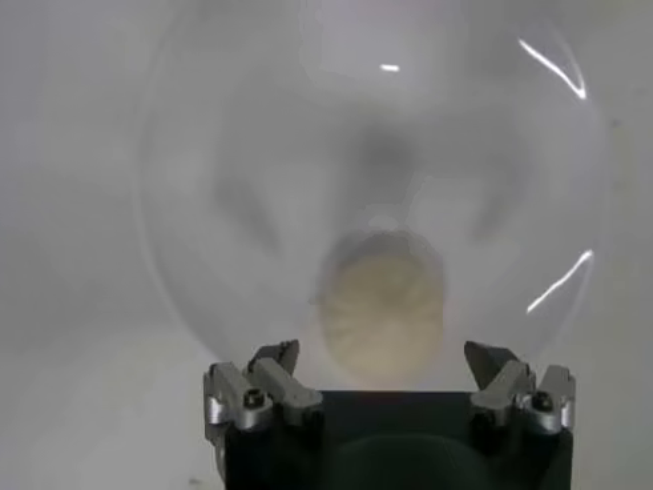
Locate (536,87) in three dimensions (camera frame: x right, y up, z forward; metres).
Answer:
(0.154, 0.116, 0.307)

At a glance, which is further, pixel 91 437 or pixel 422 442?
pixel 91 437

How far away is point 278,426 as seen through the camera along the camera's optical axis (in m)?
0.15

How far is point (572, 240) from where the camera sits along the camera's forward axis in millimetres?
314

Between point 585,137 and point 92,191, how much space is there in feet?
1.15

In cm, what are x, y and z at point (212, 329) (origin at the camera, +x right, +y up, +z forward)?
(-7.4, -5.5, 29.2)

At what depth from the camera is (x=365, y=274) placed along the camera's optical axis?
0.30m

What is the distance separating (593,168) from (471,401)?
25.2cm

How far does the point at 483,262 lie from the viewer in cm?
31.1

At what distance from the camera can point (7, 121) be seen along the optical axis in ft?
0.95

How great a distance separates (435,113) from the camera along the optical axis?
30.8 cm

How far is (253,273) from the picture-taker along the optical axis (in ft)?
0.98

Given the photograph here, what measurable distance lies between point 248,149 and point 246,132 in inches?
0.45

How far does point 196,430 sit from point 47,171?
0.637 ft

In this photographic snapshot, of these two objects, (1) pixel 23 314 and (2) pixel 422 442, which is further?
(1) pixel 23 314

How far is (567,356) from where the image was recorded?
31.9 centimetres

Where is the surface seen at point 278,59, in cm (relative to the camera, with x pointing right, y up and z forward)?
(-3.1, 12.4, 29.4)

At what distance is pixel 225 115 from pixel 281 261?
0.10 metres

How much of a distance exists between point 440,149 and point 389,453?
0.23m

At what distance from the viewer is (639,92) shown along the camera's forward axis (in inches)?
12.72
